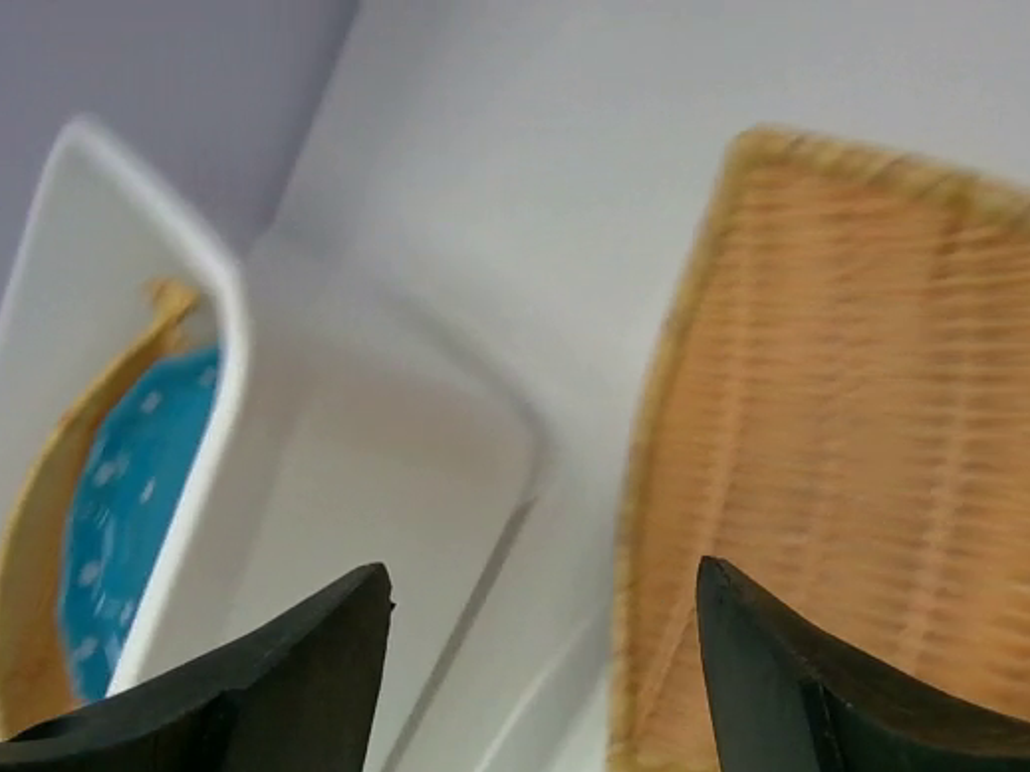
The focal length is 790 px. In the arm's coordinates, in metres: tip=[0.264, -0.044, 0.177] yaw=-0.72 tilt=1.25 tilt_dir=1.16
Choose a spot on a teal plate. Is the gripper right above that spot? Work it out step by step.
Teal plate: at (149, 437)
Going straight down, the gripper lands at: (856, 621)
Gap right in the picture ≈ -0.318 m
Gap up in the picture ≈ 0.108 m
Picture right, in the arm's axes = (cos(yaw), sin(yaw)) = (cos(-0.72), sin(-0.72)) = (0.752, -0.659)
Picture up, in the arm's axes = (-sin(yaw), cos(yaw)) = (0.659, 0.752)
Move = gap right × picture right + gap up × picture up = -0.318 × (0.752, -0.659) + 0.108 × (0.659, 0.752) = (-0.168, 0.291) m
New position = tip + move = (0.264, -0.044) + (-0.168, 0.291) = (0.096, 0.247) m
Distance to move = √((-0.168)² + 0.291²) = 0.336 m
Lined up (within 0.02 m)? 0.336 ≥ 0.02, so no
